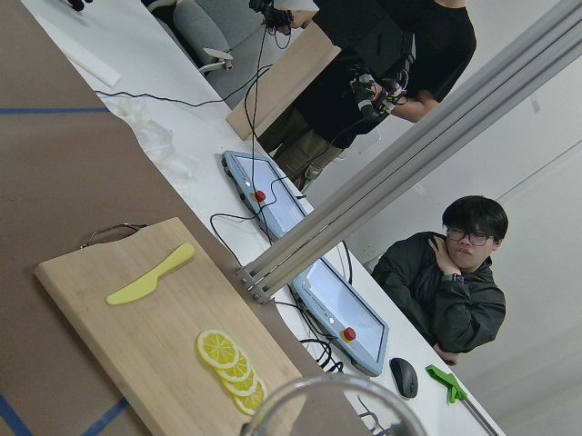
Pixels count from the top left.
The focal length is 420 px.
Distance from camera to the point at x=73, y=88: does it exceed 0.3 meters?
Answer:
yes
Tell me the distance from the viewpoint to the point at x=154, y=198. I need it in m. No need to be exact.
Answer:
Its depth is about 0.67 meters.
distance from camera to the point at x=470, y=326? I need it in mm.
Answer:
About 1375 millimeters.
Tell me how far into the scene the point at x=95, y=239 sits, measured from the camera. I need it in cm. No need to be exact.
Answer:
54 centimeters.
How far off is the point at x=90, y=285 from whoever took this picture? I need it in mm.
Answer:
I'd estimate 470 millimeters.
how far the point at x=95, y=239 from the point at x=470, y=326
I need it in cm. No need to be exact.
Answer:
About 123 centimeters, straight-line.
